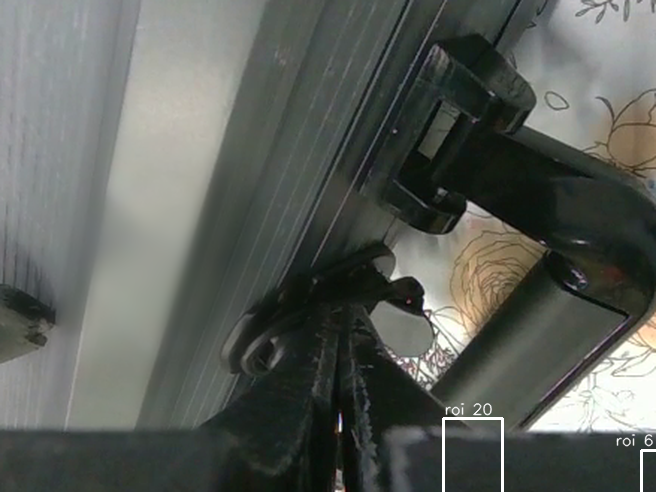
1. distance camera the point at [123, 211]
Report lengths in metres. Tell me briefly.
It's about 0.104 m away.
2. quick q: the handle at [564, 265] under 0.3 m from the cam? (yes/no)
Yes
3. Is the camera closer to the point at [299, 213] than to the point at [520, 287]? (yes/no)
Yes
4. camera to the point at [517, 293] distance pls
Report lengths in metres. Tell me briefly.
0.149 m, roughly.
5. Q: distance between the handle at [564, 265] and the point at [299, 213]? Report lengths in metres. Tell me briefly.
Around 0.058 m.
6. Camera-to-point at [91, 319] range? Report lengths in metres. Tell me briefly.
Roughly 0.121 m from the viewpoint.
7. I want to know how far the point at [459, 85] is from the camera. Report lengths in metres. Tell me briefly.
0.116 m or so.
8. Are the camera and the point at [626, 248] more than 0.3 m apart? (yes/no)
No
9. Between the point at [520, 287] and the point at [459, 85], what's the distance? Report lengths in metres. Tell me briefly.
My estimate is 0.055 m.
